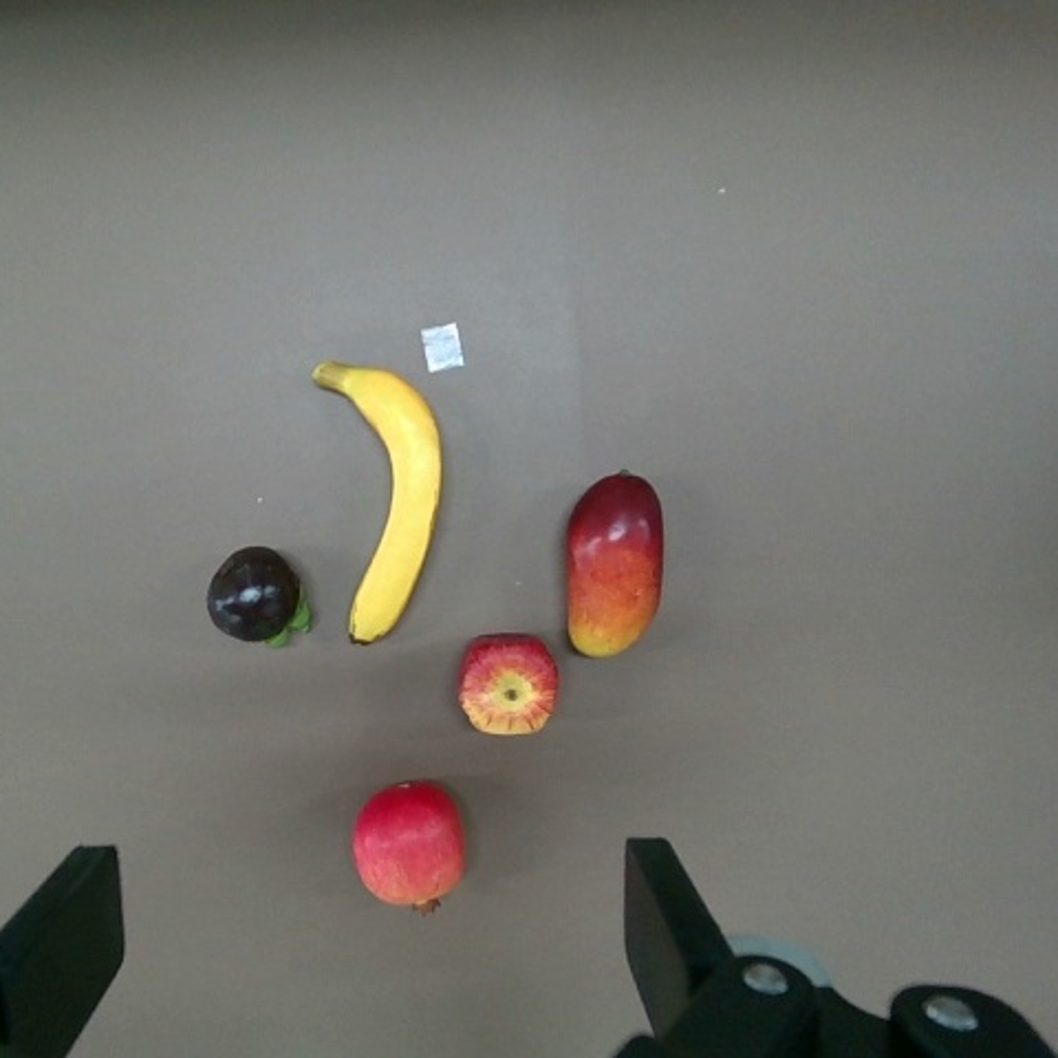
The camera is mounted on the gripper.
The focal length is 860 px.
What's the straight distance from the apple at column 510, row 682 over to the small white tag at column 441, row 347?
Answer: They're about 22.9 cm apart.
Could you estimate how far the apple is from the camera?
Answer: It's 54.3 cm away.
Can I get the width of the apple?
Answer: Around 6.3 cm, I'd say.
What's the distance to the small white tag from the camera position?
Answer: Close to 58.4 cm.
